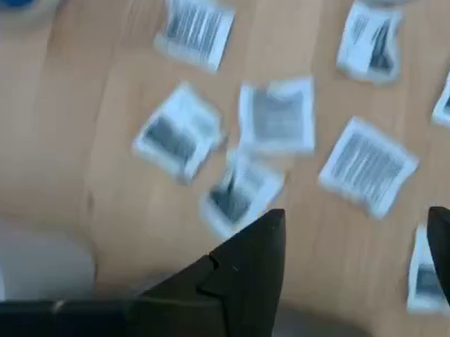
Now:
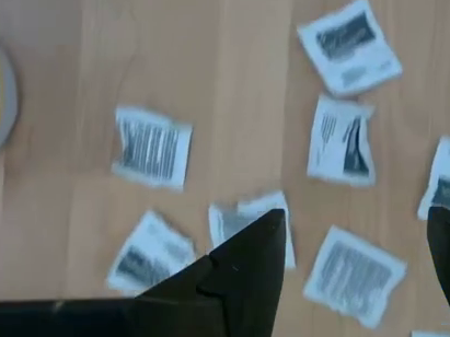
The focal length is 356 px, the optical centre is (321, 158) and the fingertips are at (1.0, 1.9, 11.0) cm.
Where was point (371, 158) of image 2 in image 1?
[395, 59]
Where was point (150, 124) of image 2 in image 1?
[197, 4]
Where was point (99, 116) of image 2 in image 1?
out of view
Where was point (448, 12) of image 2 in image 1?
out of view
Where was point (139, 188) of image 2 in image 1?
[177, 62]
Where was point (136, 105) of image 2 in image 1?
out of view
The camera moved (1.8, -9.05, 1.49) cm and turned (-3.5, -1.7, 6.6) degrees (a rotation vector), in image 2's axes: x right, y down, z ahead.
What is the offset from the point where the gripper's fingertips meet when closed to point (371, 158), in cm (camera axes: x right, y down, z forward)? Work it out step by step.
In image 1: (395, 59)
Lens distortion: small
Without the rotation = (395, 59) rotated by (3.5, 1.7, -6.6) degrees = (394, 26)
Disparity in y = 26 - 158 = -132 px
Pixels from centre = 26 - 158 = -132 px
Depth = (focal length * move down - pixels from centre * move ahead) / disparity = (356 * (-9.05) - (-132) * 1.49) / (-132) = (-3221.8 - (-196.68)) / (-132) = -3025.12 / (-132) = 22.9 cm
Right of the camera = (x - centre x) * depth / focal length = (371 - 321) * 22.9 / 356 = 3.2 cm
Down from the camera = (y - centre y) * depth / focal length = (158 - 158) * 22.9 / 356 = 0.0 cm
Offset = (right, down, depth) - fingertips = (3.2, 0.0, 22.9) - (1.0, 1.9, 11.0) = (2.2, -1.9, 11.9) cm
If I closed now, would that point be between the fingertips? no
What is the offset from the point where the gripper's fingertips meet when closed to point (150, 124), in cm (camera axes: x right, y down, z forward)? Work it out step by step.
In image 1: (197, 4)
Lens distortion: small
Without the rotation = (197, 4) rotated by (3.5, 1.7, -6.6) degrees = (187, -6)
Disparity in y = -6 - 124 = -130 px
Pixels from centre = -6 - 158 = -164 px
Depth = (focal length * move down - pixels from centre * move ahead) / disparity = (356 * (-9.05) - (-164) * 1.49) / (-130) = (-3221.8 - (-244.36)) / (-130) = -2977.44 / (-130) = 22.9 cm
Right of the camera = (x - centre x) * depth / focal length = (150 - 321) * 22.9 / 356 = -11.0 cm
Down from the camera = (y - centre y) * depth / focal length = (124 - 158) * 22.9 / 356 = -2.2 cm
Offset = (right, down, depth) - fingertips = (-11.0, -2.2, 22.9) - (1.0, 1.9, 11.0) = (-12.0, -4.1, 11.9) cm
If I closed now, would that point be between the fingertips? no
